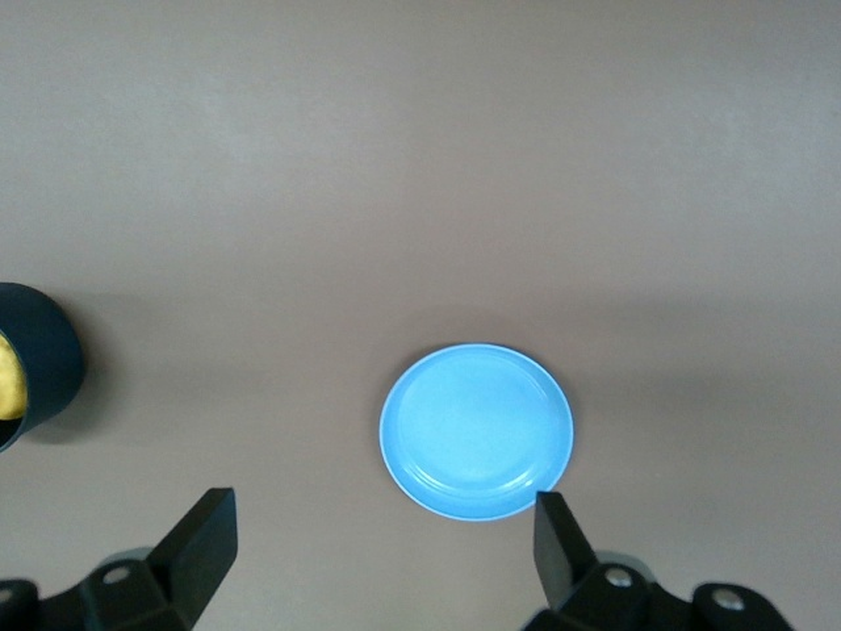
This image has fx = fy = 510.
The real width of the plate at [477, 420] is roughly 197 mm.
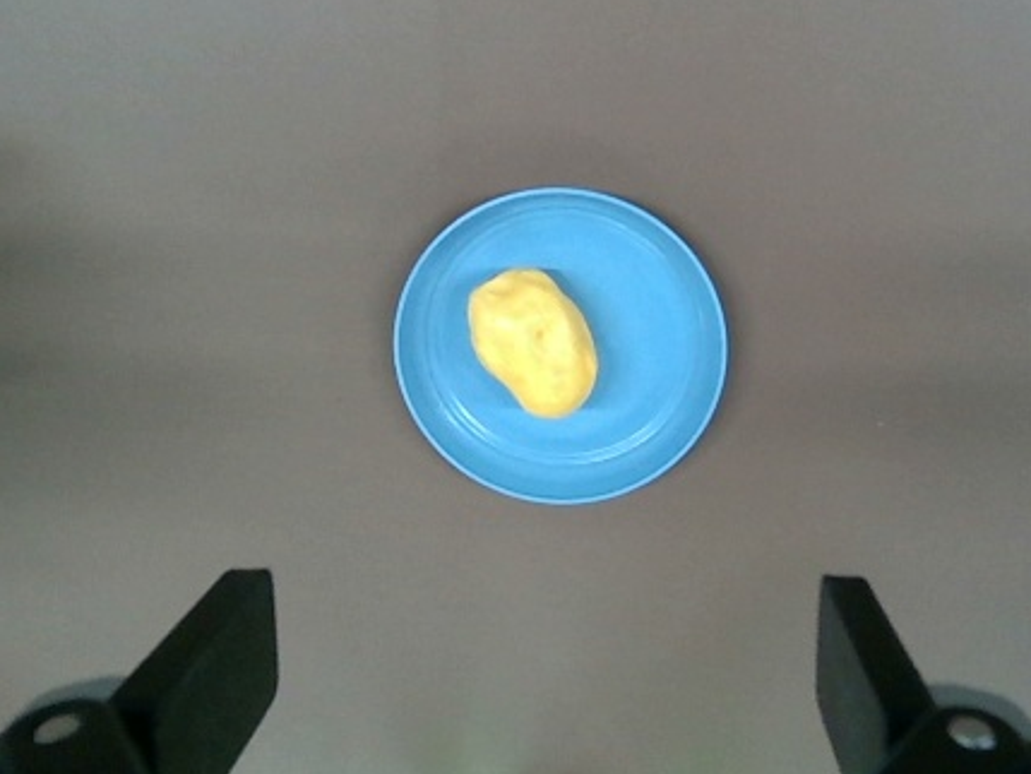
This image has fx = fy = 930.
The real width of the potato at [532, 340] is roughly 59 mm.
